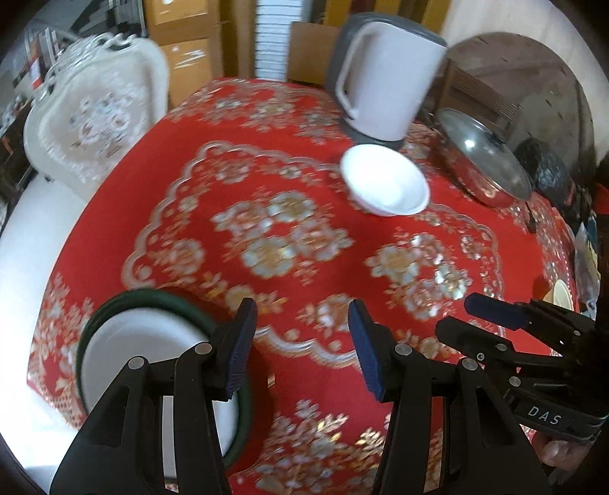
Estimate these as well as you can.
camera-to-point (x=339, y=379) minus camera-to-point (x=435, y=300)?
-1.9 in
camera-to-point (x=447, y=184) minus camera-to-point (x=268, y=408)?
6.9 in
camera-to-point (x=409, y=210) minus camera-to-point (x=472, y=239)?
-2.1 in
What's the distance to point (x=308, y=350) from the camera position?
8.9 in
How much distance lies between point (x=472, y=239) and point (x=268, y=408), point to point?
15.3 in
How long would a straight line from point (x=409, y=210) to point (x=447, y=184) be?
7.4 in
